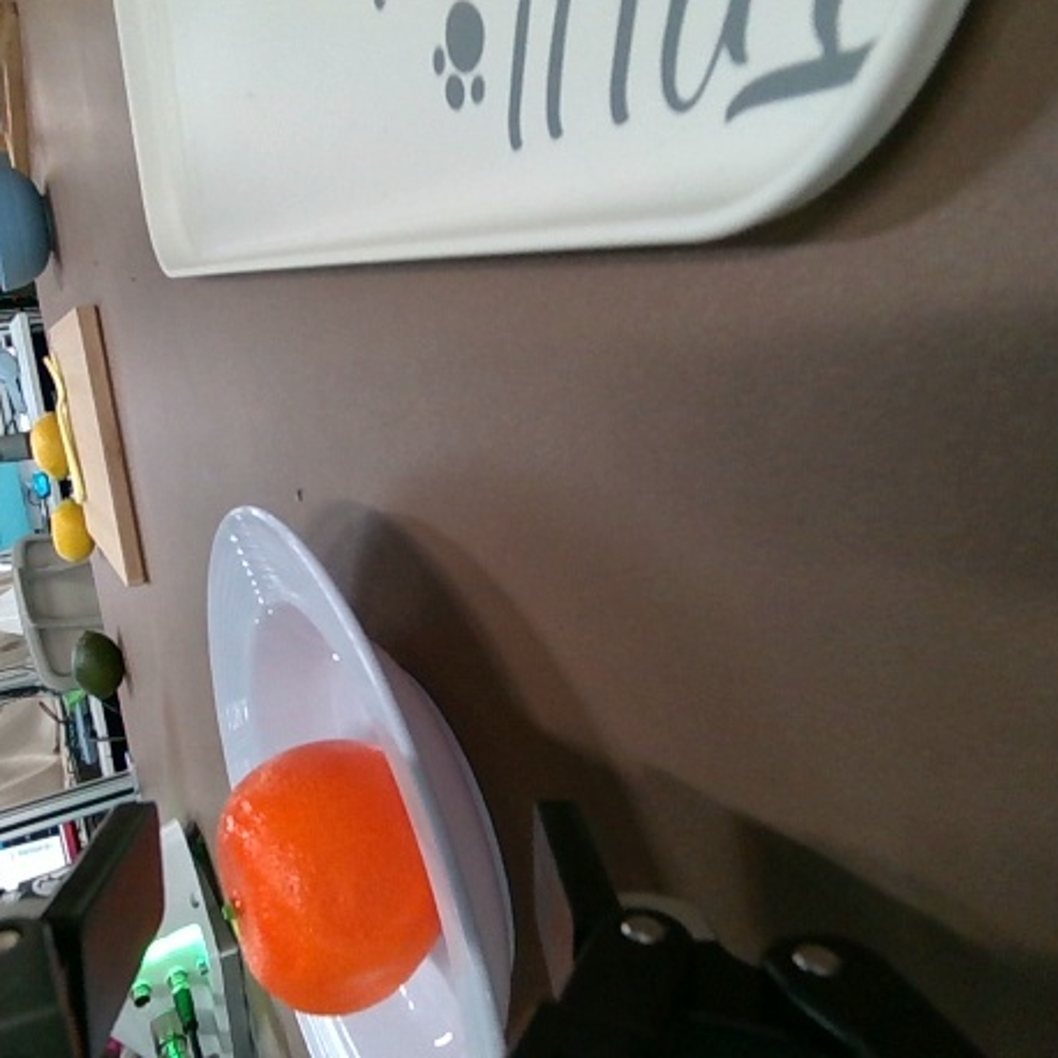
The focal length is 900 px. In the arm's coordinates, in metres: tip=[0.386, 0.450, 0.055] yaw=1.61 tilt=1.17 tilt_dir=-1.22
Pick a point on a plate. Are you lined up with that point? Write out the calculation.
Plate: pixel (352, 641)
Spot straight below the gripper: (421, 807)
Offset right in the image ≈ -0.034 m
Offset up in the image ≈ 0.017 m
Image right, in the arm's axes = (cos(yaw), sin(yaw)) = (cos(1.61), sin(1.61)) = (-0.039, 0.999)
Image up, in the arm's axes = (-sin(yaw), cos(yaw)) = (-0.999, -0.039)
Move = offset right × image right + offset up × image up = -0.034 × (-0.039, 0.999) + 0.017 × (-0.999, -0.039) = (-0.016, -0.035) m
Target = tip + move = (0.386, 0.450) + (-0.016, -0.035) = (0.370, 0.415) m
Distance to move = √((-0.016)² + (-0.035)²) = 0.038 m
Lined up (within 0.02 m)? 0.038 ≥ 0.02, so no
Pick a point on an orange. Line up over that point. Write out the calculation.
Orange: pixel (329, 874)
Spot straight below the gripper: (421, 807)
Offset right in the image ≈ -0.038 m
Offset up in the image ≈ -0.049 m
Image right, in the arm's axes = (cos(yaw), sin(yaw)) = (cos(1.61), sin(1.61)) = (-0.039, 0.999)
Image up, in the arm's axes = (-sin(yaw), cos(yaw)) = (-0.999, -0.039)
Move = offset right × image right + offset up × image up = -0.038 × (-0.039, 0.999) + (-0.049) × (-0.999, -0.039) = (0.050, -0.036) m
Target = tip + move = (0.386, 0.450) + (0.050, -0.036) = (0.436, 0.414) m
Distance to move = √(0.050² + (-0.036)²) = 0.062 m
Lined up already (within 0.02 m)? 0.062 ≥ 0.02, so no
